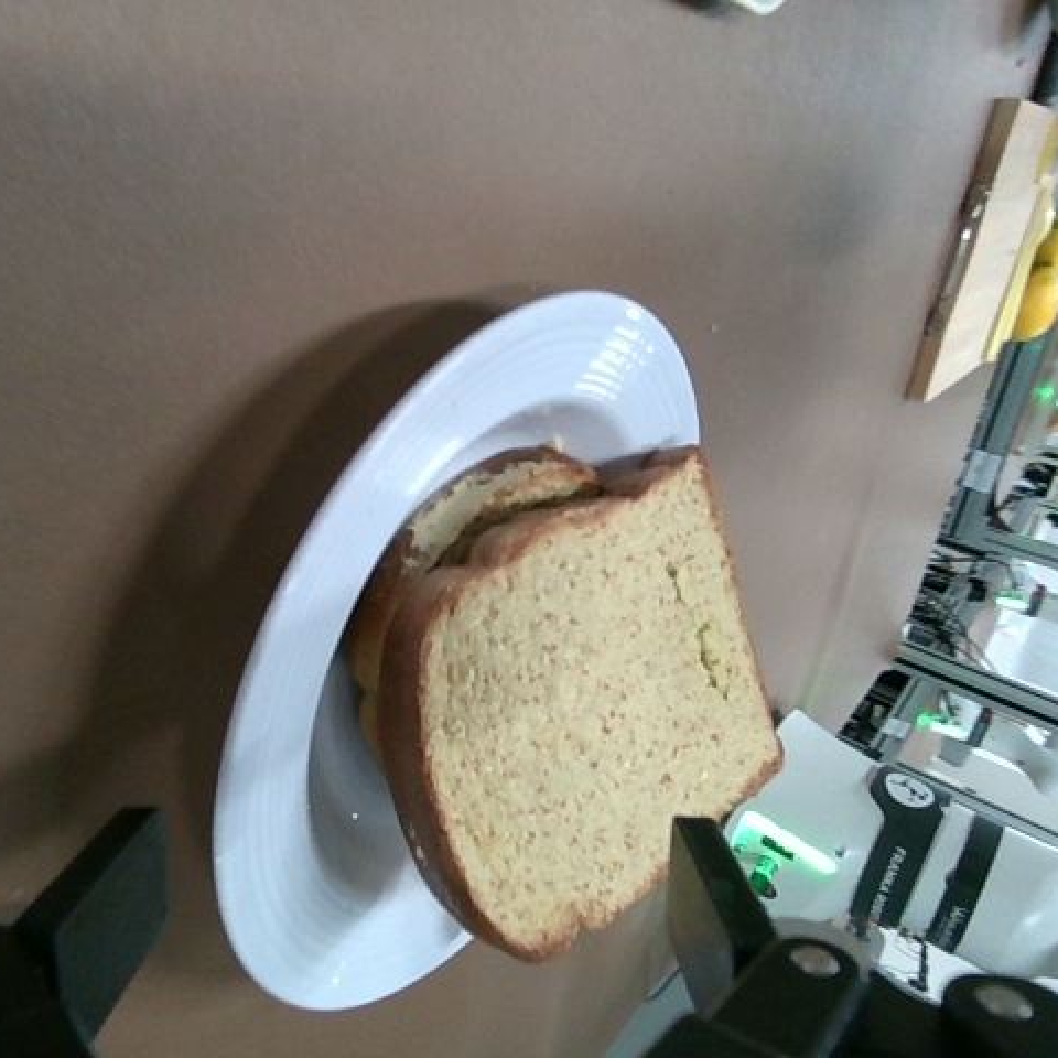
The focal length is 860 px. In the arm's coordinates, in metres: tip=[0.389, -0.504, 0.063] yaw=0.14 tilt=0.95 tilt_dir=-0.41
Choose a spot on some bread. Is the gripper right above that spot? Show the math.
Bread: at (576, 704)
Where the gripper would land: (272, 759)
Offset right in the image ~ 0.077 m
Offset up in the image ~ -0.021 m, ignoring height (the point only appears above the landing spot because of the viewpoint)
Image right, in the arm's axes = (cos(yaw), sin(yaw)) = (cos(0.14), sin(0.14)) = (0.990, 0.140)
Image up, in the arm's axes = (-sin(yaw), cos(yaw)) = (-0.140, 0.990)
Move = offset right * image right + offset up * image up = 0.077 * (0.990, 0.140) + (-0.021) * (-0.140, 0.990) = (0.079, -0.010) m
Target = tip + move = (0.389, -0.504) + (0.079, -0.010) = (0.468, -0.514) m
Distance to move = sqrt(0.079**2 + (-0.010)**2) = 0.080 m
Lined up (within 0.02 m)? 0.080 >= 0.02, so no
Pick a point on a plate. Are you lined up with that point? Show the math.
Plate: at (336, 924)
Where the gripper would land: (272, 759)
Offset right in the image ~ 0.009 m
Offset up in the image ~ -0.069 m
Image right, in the arm's axes = (cos(yaw), sin(yaw)) = (cos(0.14), sin(0.14)) = (0.990, 0.140)
Image up, in the arm's axes = (-sin(yaw), cos(yaw)) = (-0.140, 0.990)
Move = offset right * image right + offset up * image up = 0.009 * (0.990, 0.140) + (-0.069) * (-0.140, 0.990) = (0.019, -0.067) m
Target = tip + move = (0.389, -0.504) + (0.019, -0.067) = (0.408, -0.571) m
Distance to move = sqrt(0.019**2 + (-0.067)**2) = 0.070 m
Lined up (within 0.02 m)? 0.070 >= 0.02, so no
